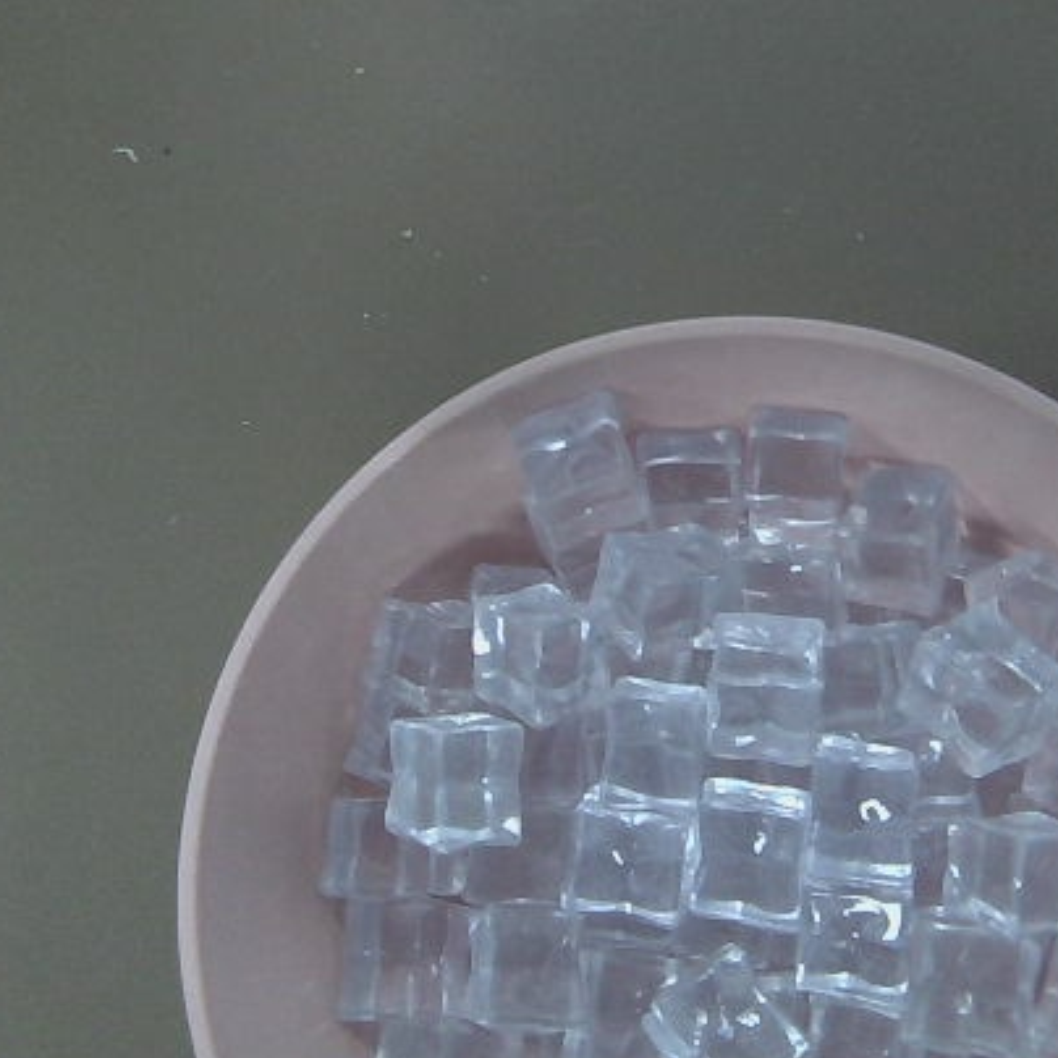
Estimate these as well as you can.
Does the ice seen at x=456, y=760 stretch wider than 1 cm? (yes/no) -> Yes
